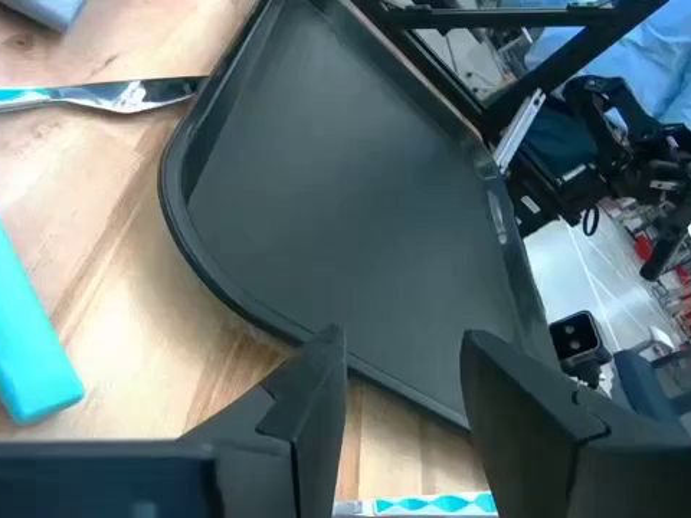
> Which sits closer to the camera, the spot at pixel (26, 407) or the spot at pixel (72, 285), in this frame?
the spot at pixel (26, 407)
> what is distance of the spot at pixel (138, 379) to the camera
Use cm.
15.7 cm
> Which one is more distant from the lens: the spot at pixel (336, 371) or the spot at pixel (66, 262)?
the spot at pixel (66, 262)
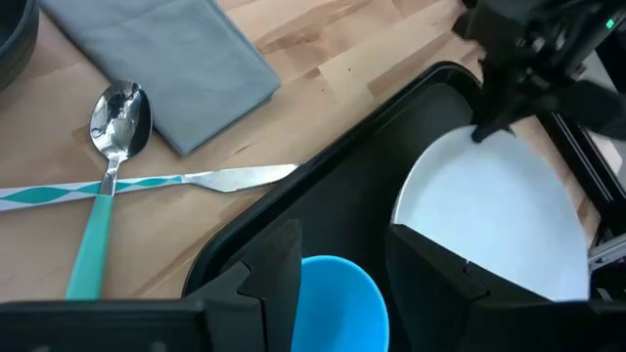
> Which sits closer to the camera, the spot at pixel (413, 108) or the spot at pixel (296, 132), in this frame?
the spot at pixel (296, 132)
> what is distance of the spot at pixel (384, 59) to the camera
Use cm.
38.4 cm
> Which one is more distant from the lens: the spot at pixel (604, 176) or the spot at pixel (237, 239)?
the spot at pixel (604, 176)
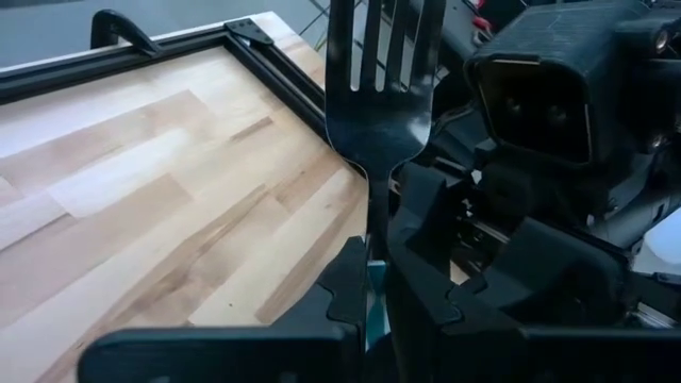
> Which sits closer to the camera, the spot at pixel (198, 99) or the spot at pixel (425, 254), in this frame?
the spot at pixel (425, 254)
> what is distance of the spot at pixel (472, 131) to the camera
Use cm.
54.2 cm
> Which one is more distant from the lens: the spot at pixel (76, 259) or the spot at pixel (364, 113)?
the spot at pixel (76, 259)
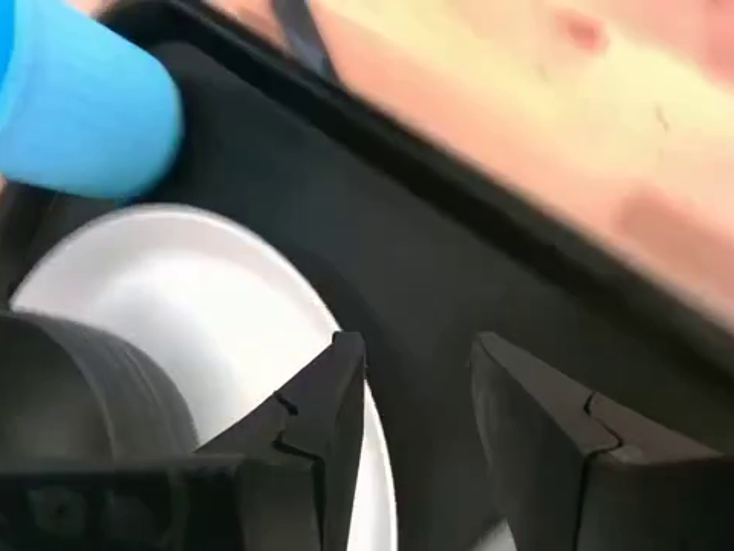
> Which sits closer to the camera, the spot at pixel (610, 141) or the spot at pixel (352, 479), in this frame?
the spot at pixel (352, 479)
> what is distance of the spot at pixel (124, 326) to the camera
Use cm.
27.7 cm
> Which one is more distant from the lens: the spot at pixel (459, 121) or the spot at pixel (173, 143)?
the spot at pixel (173, 143)
